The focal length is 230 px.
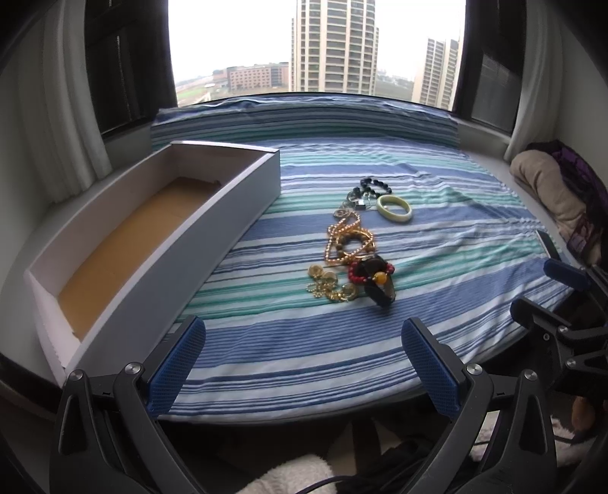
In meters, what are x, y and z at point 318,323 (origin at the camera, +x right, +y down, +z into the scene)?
(0.020, 0.091, 0.287)

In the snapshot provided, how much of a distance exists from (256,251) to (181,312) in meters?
0.151

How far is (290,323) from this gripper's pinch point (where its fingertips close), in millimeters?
166

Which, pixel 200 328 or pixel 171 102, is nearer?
pixel 200 328

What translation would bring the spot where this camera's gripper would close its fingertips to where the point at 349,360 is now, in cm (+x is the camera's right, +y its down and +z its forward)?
(5.6, 9.4, 12.3)

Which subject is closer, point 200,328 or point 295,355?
point 200,328

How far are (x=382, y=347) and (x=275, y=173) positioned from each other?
0.349 metres

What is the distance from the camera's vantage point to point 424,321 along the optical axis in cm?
28.3

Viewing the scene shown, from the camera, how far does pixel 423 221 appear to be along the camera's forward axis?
431mm

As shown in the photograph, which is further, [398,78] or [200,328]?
[398,78]

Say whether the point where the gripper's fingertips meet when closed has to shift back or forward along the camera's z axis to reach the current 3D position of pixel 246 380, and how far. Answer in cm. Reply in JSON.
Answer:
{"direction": "forward", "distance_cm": 10.3}

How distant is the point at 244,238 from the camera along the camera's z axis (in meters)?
0.390

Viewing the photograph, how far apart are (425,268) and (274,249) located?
0.819 feet

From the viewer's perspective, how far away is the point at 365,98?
0.734m

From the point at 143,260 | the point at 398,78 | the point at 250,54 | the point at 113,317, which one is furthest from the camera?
the point at 398,78

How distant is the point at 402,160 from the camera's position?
624 millimetres

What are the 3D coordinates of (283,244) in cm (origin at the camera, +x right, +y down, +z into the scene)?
(-3.0, -1.1, 38.1)

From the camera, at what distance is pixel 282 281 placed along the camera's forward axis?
0.331 meters

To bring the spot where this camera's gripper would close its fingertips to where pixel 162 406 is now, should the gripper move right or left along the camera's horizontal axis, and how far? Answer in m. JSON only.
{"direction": "left", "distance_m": 0.052}

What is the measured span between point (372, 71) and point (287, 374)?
105.3 cm

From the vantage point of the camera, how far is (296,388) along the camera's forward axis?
0.230 metres

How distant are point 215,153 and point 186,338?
0.460m

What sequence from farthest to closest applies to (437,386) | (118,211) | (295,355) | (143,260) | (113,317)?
1. (118,211)
2. (143,260)
3. (295,355)
4. (113,317)
5. (437,386)

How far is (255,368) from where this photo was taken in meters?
0.244

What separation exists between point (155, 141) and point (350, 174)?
25.98 inches

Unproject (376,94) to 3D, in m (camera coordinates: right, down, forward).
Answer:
(0.317, -0.668, 0.804)

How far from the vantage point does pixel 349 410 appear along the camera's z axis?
0.217 meters
